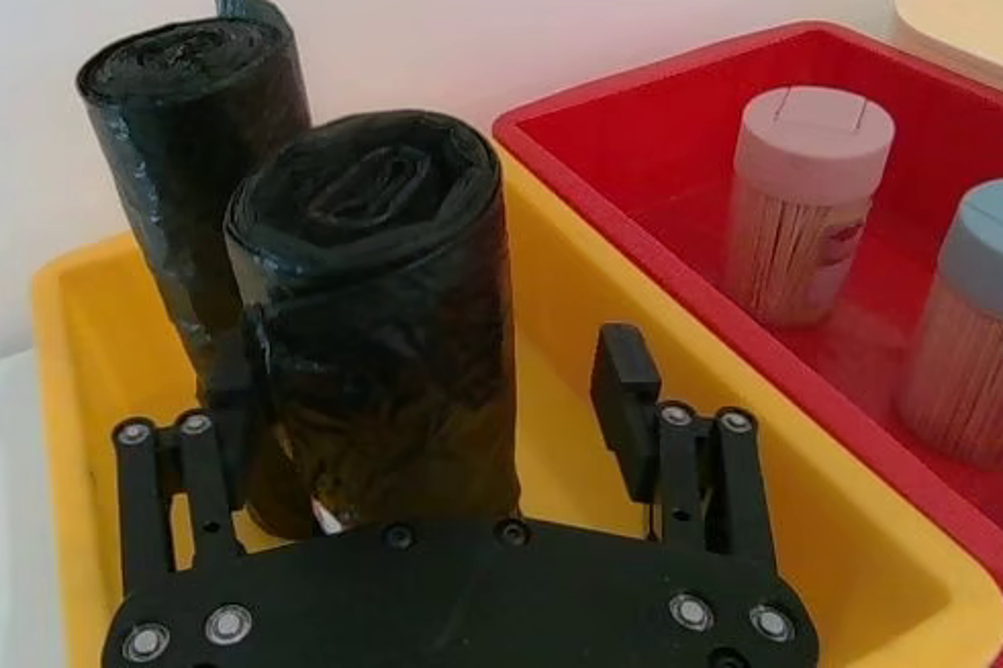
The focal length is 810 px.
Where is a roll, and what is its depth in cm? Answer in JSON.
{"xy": [368, 233], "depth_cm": 11.1}
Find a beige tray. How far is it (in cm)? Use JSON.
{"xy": [993, 19], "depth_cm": 39.8}
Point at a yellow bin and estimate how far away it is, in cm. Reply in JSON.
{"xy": [908, 611], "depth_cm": 16.4}
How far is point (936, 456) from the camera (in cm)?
25.5
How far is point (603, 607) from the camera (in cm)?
9.1
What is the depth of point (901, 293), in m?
0.312
